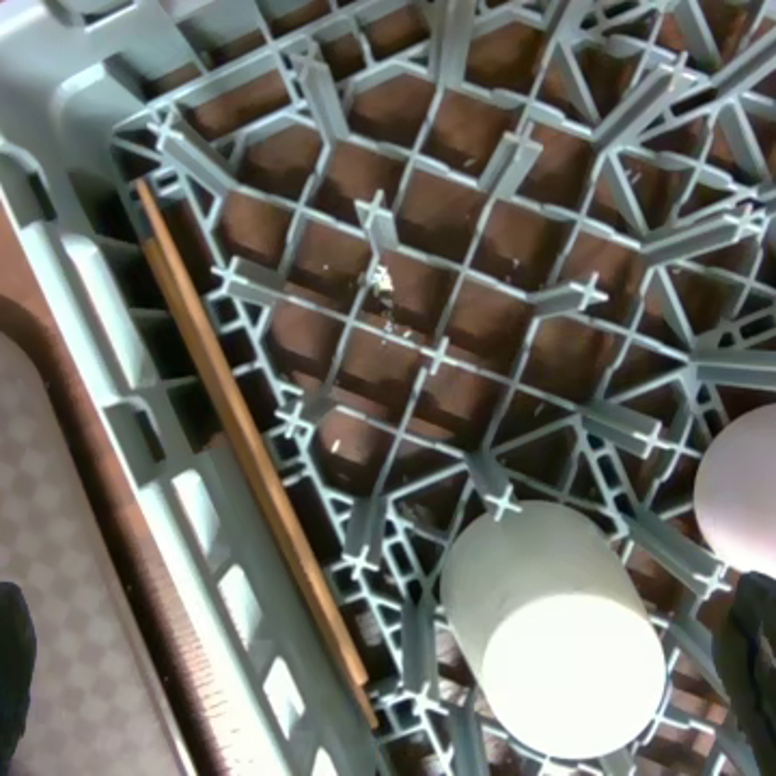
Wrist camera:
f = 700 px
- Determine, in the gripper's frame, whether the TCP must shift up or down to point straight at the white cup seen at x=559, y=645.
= down
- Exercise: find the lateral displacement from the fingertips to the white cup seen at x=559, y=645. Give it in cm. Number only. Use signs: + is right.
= 6.1
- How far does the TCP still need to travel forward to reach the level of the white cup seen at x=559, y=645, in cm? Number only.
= 9.4
